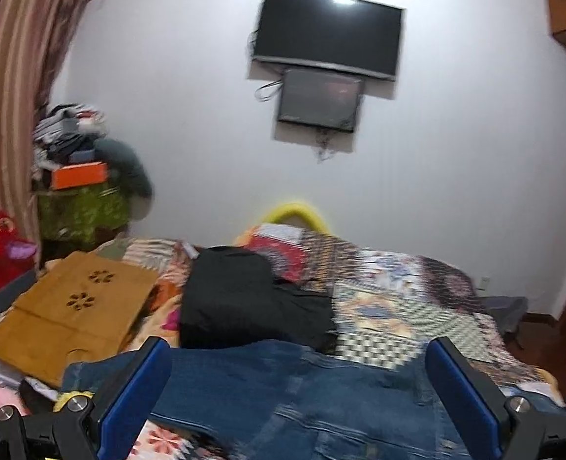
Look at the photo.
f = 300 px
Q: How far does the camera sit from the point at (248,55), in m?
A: 1.372 meters
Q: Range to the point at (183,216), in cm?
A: 165.7 centimeters
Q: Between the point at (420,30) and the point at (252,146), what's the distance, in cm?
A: 110.3 centimeters
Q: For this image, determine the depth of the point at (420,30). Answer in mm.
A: 1215 millimeters
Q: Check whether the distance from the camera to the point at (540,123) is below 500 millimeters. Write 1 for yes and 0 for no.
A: 0
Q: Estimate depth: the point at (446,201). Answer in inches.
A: 57.7 inches
